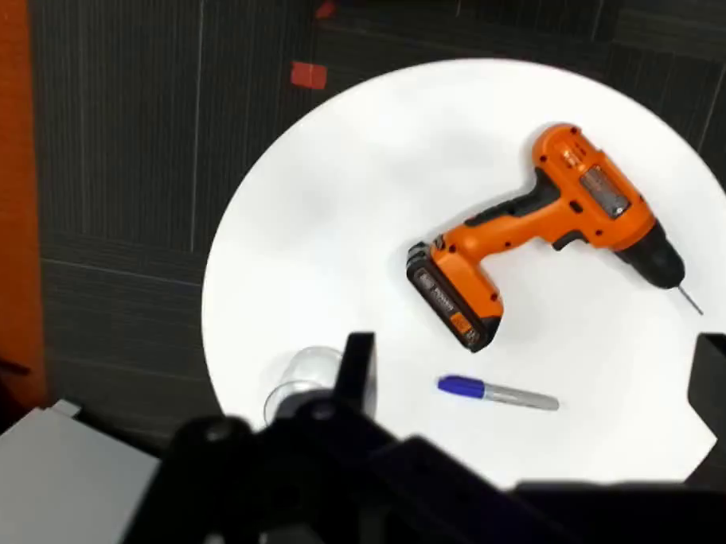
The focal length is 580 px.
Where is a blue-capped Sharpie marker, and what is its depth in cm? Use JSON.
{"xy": [458, 384], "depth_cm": 65.0}
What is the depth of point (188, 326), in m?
1.397
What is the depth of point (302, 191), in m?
0.573
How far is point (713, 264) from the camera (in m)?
0.592
